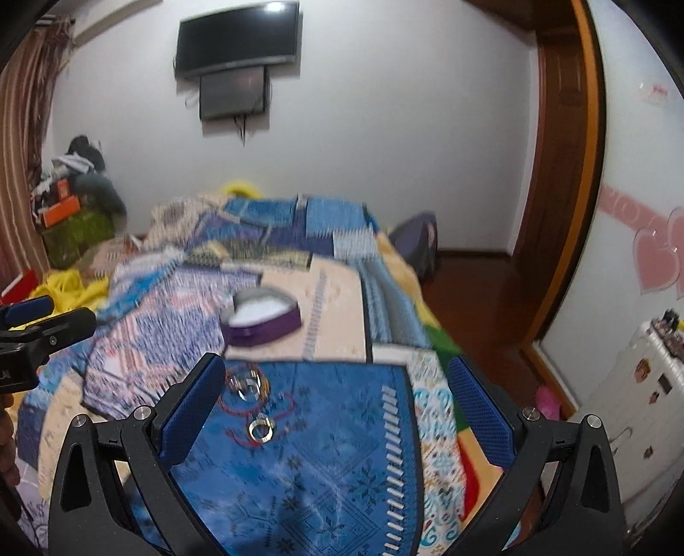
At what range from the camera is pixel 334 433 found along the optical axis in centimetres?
20.0

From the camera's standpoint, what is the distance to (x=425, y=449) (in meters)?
0.18

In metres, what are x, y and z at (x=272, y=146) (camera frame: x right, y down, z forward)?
(-0.348, -0.787, 1.350)

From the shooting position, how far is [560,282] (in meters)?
0.77

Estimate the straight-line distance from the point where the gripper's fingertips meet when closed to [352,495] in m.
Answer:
0.12

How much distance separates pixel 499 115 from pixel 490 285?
122.1cm

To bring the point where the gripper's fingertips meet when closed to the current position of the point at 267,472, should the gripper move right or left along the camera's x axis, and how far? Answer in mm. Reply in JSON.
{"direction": "left", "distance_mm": 54}

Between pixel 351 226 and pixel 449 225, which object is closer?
pixel 351 226

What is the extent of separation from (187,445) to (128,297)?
0.42 metres

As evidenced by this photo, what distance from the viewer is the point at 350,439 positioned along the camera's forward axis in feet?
0.63

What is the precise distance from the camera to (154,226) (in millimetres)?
693

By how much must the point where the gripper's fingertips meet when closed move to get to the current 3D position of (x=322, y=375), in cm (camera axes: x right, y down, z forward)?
(-1.2, 5.6, 12.6)

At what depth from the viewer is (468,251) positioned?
6.084ft

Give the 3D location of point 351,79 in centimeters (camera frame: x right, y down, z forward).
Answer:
(10.1, -115.7, 117.0)

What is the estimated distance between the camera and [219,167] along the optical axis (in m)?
1.37

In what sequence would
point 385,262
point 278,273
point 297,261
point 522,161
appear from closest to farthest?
point 278,273, point 297,261, point 385,262, point 522,161

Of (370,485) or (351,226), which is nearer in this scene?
(370,485)

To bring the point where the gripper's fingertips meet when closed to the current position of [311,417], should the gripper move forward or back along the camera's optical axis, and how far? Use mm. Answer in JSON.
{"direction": "forward", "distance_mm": 85}

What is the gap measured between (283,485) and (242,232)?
0.70 m

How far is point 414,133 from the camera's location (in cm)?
136.7

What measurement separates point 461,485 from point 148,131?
1972 mm

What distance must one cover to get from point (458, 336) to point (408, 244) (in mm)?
597

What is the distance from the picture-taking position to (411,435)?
19.6 centimetres

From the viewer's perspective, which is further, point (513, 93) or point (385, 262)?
point (513, 93)

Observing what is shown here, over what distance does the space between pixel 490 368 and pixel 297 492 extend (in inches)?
44.87

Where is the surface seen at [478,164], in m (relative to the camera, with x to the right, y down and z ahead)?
(0.994, -0.816, 1.486)

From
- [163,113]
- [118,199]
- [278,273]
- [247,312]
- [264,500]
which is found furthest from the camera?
[118,199]
